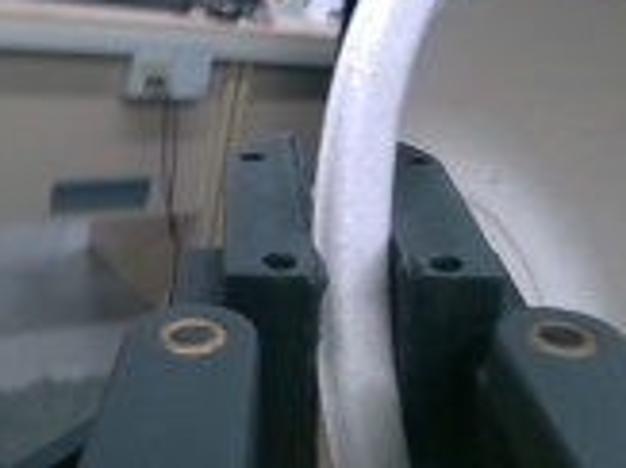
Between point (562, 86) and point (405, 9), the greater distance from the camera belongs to point (562, 86).
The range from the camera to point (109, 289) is 2091 millimeters.
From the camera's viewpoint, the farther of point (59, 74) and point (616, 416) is point (59, 74).
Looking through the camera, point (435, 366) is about 83 millimeters away.
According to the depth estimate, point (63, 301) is 1981 millimeters from the camera.
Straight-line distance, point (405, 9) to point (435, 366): 45 millimeters.
